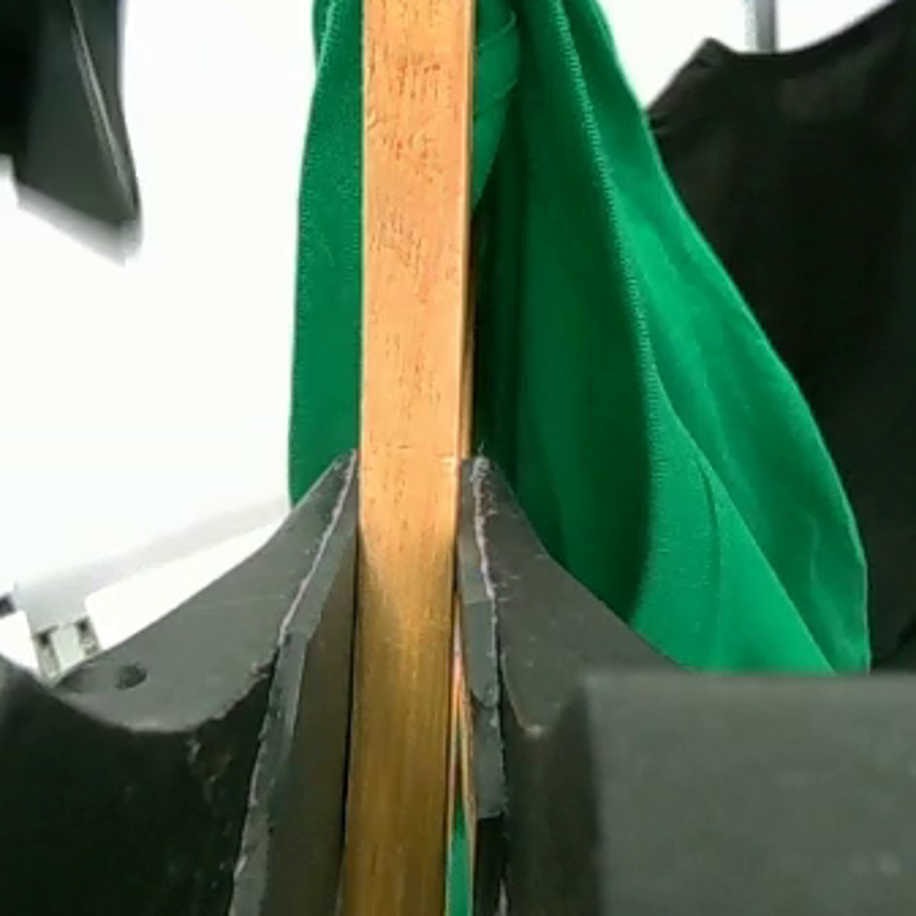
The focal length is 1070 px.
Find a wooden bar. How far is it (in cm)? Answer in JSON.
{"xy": [417, 107], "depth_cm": 10.5}
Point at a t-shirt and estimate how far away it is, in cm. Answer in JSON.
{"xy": [623, 351], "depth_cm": 15.1}
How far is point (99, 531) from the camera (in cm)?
87.5
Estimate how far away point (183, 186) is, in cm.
84.2
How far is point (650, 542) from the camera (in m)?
0.159
